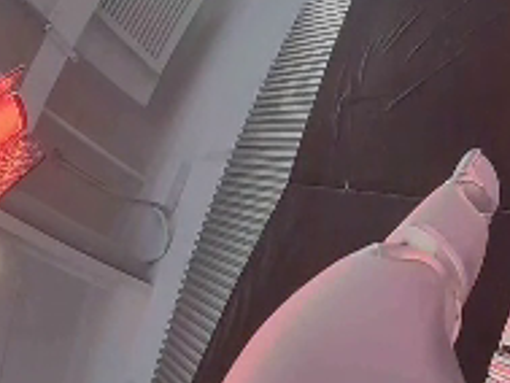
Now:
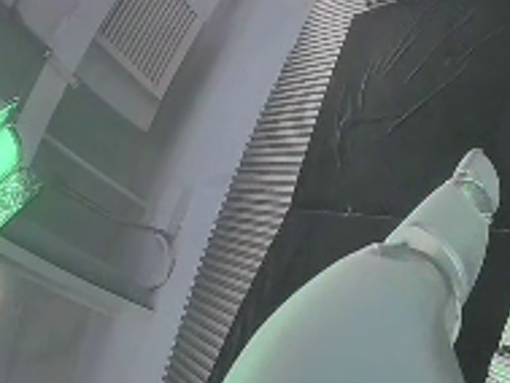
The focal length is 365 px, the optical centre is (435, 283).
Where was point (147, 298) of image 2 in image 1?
[144, 271]
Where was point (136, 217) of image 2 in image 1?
[134, 191]
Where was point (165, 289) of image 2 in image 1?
[163, 263]
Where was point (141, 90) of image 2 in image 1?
[141, 64]
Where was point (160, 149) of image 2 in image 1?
[159, 124]
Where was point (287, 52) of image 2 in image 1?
[288, 28]
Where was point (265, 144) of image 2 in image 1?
[265, 119]
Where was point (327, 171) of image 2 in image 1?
[326, 147]
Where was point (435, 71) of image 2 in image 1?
[435, 51]
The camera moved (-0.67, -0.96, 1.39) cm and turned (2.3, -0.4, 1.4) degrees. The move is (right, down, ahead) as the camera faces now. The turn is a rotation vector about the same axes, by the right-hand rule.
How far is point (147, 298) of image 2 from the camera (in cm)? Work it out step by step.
In image 1: (144, 271)
Lens distortion: too large to triangulate
Depth by eye ≈ 164.6 cm
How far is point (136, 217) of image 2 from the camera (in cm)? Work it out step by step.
In image 1: (134, 191)
Lens distortion: too large to triangulate
Depth by eye ≈ 172.1 cm
